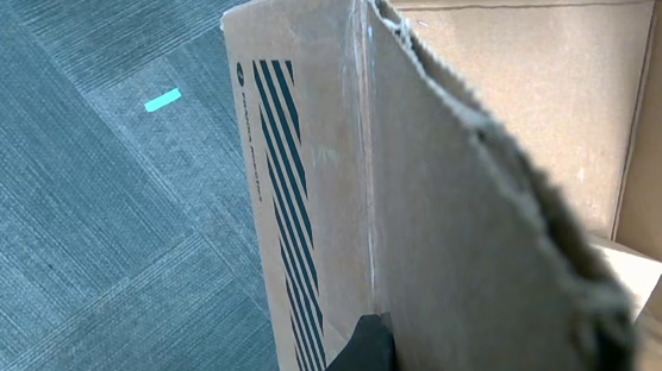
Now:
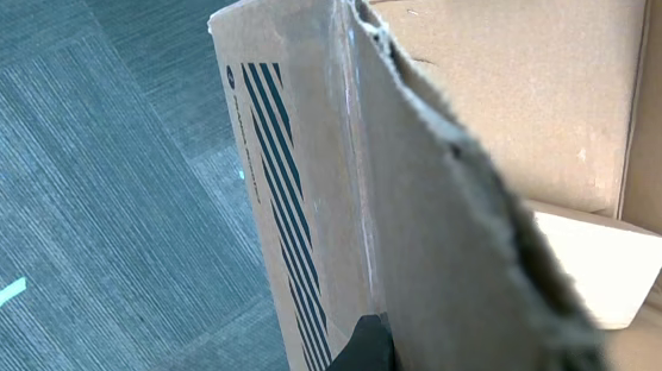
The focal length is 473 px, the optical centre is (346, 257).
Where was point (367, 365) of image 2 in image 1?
on the gripper
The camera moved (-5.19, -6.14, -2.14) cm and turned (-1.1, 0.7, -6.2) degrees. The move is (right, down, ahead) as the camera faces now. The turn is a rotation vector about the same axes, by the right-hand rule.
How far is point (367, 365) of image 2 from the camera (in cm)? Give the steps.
Match in image 1: it moves with the camera, so can't triangulate
Depth ≈ 7.7 cm
